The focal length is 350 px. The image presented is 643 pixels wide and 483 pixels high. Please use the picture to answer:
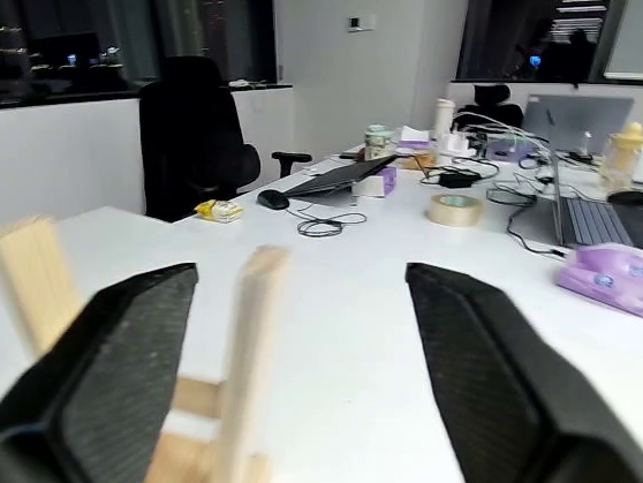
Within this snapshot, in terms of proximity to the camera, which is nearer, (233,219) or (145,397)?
(145,397)

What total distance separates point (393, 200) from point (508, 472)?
92.2 centimetres

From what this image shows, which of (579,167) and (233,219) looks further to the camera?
(579,167)

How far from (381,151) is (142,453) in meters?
1.12

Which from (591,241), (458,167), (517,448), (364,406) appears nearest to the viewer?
(517,448)

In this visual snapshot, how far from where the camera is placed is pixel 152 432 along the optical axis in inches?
2.84

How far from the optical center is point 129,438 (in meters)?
0.06

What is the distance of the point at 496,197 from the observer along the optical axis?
3.168ft

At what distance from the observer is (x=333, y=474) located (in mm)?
301

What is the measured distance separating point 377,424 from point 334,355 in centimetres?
10.2

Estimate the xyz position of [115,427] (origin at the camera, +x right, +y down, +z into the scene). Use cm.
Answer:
(-3.7, 3.3, 6.1)

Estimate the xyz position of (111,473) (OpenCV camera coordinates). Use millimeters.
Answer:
(-36, 40, 58)

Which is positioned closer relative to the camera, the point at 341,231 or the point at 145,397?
the point at 145,397

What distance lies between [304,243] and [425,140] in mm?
866

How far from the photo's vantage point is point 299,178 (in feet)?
3.72

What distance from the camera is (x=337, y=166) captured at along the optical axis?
1234 millimetres

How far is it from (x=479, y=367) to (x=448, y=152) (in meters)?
1.36

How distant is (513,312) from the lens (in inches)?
2.73

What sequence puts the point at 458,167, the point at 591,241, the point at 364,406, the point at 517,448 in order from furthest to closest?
1. the point at 458,167
2. the point at 591,241
3. the point at 364,406
4. the point at 517,448

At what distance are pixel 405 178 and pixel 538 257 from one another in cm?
55.7

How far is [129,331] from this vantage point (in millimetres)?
66

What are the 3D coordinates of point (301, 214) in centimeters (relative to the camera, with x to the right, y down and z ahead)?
(-5.0, -6.4, 84.9)

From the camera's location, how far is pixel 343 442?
328 millimetres
